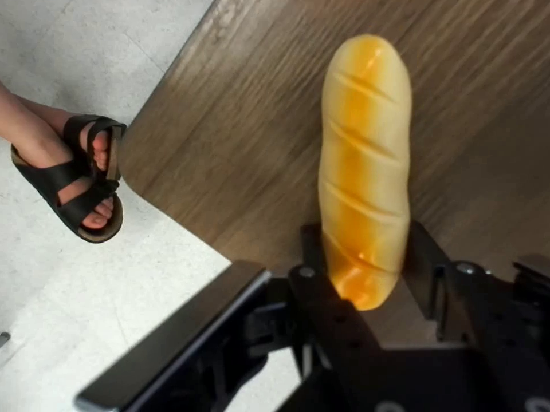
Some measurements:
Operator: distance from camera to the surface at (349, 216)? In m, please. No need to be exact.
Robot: 0.14m
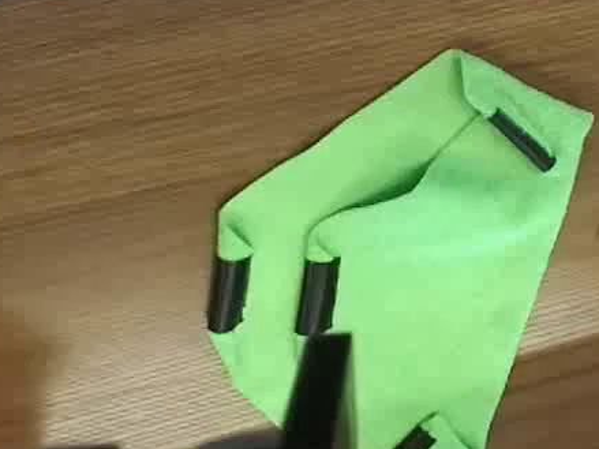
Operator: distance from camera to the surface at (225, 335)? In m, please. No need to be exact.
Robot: 0.56m
